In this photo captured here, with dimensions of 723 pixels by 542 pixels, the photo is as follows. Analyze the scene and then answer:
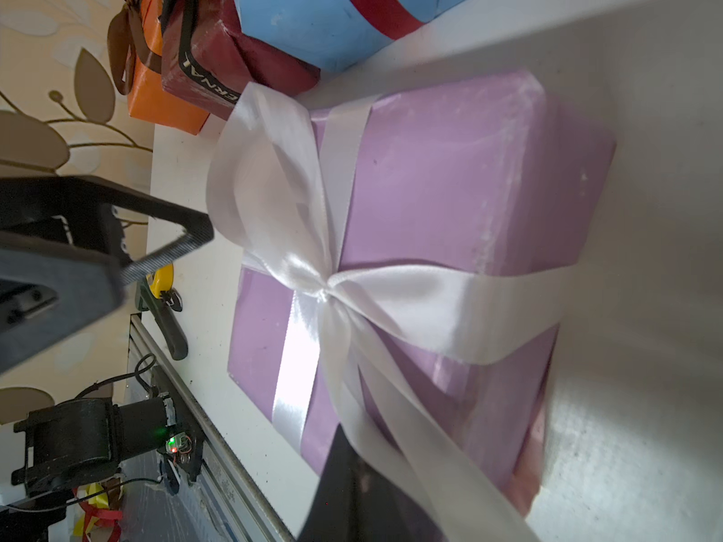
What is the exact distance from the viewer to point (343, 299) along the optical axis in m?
0.10

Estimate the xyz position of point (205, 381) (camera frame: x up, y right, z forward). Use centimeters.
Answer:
(-12.9, -19.6, 37.4)

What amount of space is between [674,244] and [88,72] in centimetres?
82.9

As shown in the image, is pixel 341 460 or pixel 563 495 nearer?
pixel 341 460

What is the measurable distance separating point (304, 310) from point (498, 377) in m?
0.07

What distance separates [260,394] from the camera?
0.14 meters

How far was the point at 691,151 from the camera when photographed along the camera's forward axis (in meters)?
0.11

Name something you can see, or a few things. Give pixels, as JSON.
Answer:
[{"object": "white ribbon", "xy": [402, 423]}]

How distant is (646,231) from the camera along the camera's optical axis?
0.11 m

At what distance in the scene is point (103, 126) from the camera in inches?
22.62

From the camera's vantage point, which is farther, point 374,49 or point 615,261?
point 374,49

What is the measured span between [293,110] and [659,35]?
0.439 feet

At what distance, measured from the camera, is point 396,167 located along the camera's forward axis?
9.0 cm

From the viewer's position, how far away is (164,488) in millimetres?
455

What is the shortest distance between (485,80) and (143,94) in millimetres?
405

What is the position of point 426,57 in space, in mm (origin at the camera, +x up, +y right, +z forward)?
(112, 36, 170)

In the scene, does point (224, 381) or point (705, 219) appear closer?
point (705, 219)

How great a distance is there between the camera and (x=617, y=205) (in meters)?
0.12
